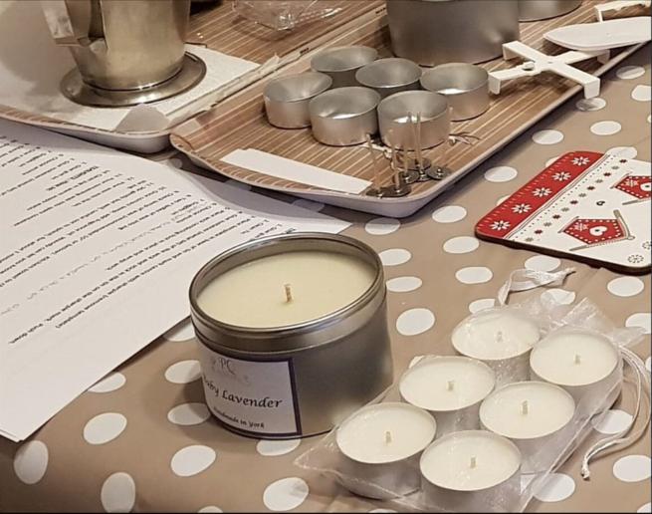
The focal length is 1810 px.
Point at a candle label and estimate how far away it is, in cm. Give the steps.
Position in the image: (251, 393)
Opposite edges: (201, 365), (300, 421)
Apparent span = √((300 − 201)² + (421 − 365)²) = 114 px
Physical span ≈ 4.4 cm
Distance from the camera = focal length × physical span ÷ apparent span = 1810 × 4.4 ÷ 114 = 69.9 cm
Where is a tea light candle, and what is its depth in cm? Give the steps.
Position in the image: (383, 448)
Opposite edges: (352, 491), (414, 406)
Apparent span = √((414 − 352)² + (491 − 406)²) = 105 px
Physical span ≈ 3.9 cm
Distance from the camera = focal length × physical span ÷ apparent span = 1810 × 3.9 ÷ 105 = 67.2 cm
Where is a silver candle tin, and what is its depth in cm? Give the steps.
Position in the image: (295, 352)
Opposite edges: (207, 399), (384, 300)
Apparent span = √((384 − 207)² + (399 − 300)²) = 203 px
Physical span ≈ 7.9 cm
Distance from the camera = focal length × physical span ÷ apparent span = 1810 × 7.9 ÷ 203 = 70.4 cm
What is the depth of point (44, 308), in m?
0.825
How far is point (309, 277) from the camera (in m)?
0.742
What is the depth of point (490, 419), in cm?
67.7
